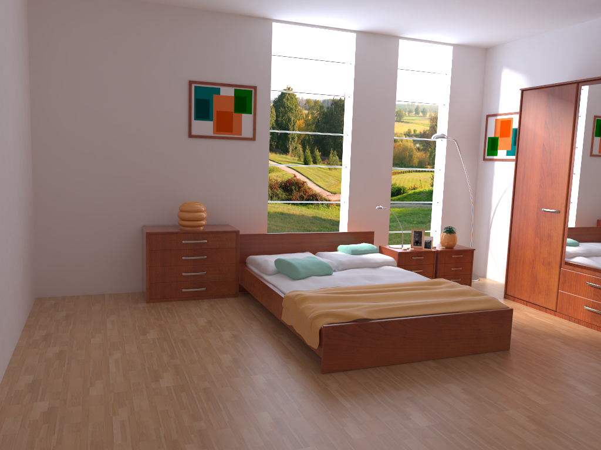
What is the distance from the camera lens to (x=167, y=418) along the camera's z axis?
8.28 ft

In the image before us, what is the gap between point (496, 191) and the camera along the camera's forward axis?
5785mm

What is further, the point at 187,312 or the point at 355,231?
the point at 355,231

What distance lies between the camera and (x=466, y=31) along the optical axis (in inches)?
204

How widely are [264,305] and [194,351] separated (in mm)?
873

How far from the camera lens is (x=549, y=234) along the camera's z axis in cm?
454

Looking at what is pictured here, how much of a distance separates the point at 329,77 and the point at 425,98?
4.74 ft

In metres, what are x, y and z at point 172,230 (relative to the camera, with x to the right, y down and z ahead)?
(-1.11, 0.05, 4.53)

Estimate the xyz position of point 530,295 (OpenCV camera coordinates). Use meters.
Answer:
(2.10, 0.64, 4.75)

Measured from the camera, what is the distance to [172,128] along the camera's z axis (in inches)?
187

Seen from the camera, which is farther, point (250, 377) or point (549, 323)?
point (549, 323)

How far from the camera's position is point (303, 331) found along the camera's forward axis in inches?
132

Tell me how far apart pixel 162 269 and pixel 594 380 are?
3.30 m

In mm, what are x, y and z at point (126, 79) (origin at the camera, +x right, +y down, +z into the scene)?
(-1526, -1279, 4565)

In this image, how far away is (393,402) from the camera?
2.77 metres

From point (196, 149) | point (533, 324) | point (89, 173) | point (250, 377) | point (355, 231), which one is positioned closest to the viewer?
point (250, 377)

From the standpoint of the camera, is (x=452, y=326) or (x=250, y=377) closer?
(x=250, y=377)

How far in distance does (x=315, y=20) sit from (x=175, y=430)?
392 cm

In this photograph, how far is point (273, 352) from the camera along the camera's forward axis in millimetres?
3429

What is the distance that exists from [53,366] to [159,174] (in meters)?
2.13

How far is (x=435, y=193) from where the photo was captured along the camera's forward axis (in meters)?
6.05

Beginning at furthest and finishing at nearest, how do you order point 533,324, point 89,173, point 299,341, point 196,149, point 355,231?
point 355,231
point 196,149
point 89,173
point 533,324
point 299,341

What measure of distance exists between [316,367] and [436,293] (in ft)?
3.68
